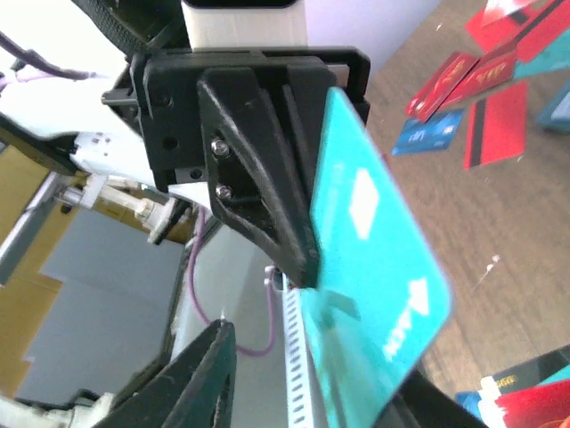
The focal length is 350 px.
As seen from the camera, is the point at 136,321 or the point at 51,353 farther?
the point at 136,321

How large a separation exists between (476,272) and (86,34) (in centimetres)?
66.0

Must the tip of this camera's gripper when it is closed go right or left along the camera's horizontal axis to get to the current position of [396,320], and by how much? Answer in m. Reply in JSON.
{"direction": "right", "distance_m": 0.017}

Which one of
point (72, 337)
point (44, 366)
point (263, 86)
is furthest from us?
point (72, 337)

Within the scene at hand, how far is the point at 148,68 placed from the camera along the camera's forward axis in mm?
125

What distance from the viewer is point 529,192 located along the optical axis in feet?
0.900

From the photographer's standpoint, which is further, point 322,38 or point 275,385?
point 322,38

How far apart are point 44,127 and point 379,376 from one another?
42.7cm

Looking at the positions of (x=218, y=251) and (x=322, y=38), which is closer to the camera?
(x=322, y=38)

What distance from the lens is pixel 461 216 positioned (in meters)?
0.315

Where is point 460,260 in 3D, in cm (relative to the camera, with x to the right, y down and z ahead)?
(15.2, 4.0, 29.6)

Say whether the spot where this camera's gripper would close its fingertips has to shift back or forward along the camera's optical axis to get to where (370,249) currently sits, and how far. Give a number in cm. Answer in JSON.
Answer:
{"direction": "back", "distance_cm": 3.0}

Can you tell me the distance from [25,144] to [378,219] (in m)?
0.466

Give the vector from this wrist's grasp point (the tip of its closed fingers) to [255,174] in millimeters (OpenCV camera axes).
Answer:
(-10, -47, 14)

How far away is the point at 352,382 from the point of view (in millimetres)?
77

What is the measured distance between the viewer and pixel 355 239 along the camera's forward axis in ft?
0.232

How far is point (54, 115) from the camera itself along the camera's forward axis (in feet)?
1.128

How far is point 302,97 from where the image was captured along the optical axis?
0.120 metres

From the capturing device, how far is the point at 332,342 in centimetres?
8.9

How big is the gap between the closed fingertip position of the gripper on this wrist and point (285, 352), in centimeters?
35.9

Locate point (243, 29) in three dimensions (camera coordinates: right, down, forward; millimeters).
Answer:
(-17, -78, 146)

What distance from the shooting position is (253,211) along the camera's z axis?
135 millimetres

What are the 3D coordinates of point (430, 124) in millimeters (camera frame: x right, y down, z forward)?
(174, -105, 407)

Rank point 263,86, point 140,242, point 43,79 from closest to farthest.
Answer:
1. point 263,86
2. point 43,79
3. point 140,242

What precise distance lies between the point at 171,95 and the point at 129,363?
11.363 feet

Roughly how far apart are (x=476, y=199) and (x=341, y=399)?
28.3 cm

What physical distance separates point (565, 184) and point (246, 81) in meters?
0.261
